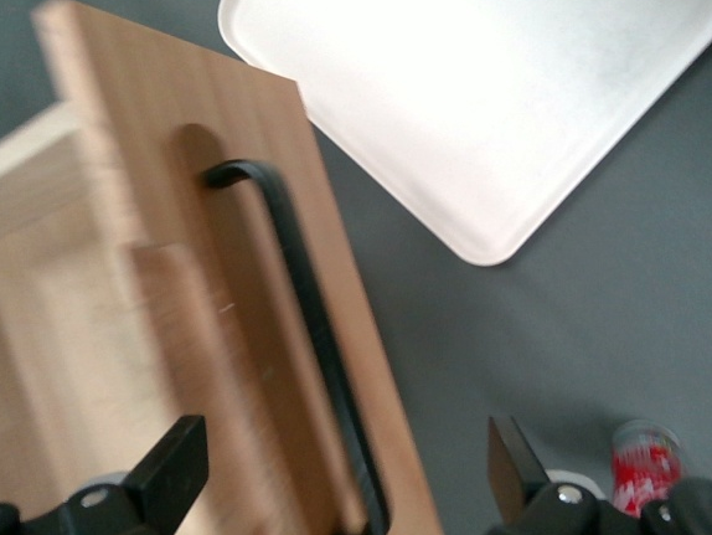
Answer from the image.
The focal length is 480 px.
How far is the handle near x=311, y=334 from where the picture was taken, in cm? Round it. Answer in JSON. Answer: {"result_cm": 20}
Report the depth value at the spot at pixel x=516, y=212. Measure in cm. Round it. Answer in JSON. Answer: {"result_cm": 39}
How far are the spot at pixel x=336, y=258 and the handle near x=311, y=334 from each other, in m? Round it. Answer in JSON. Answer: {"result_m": 0.09}
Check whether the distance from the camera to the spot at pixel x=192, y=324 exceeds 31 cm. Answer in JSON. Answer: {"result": false}
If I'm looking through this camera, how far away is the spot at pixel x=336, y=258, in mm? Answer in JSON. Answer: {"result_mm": 281}
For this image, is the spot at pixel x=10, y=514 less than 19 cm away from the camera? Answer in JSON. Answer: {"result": true}
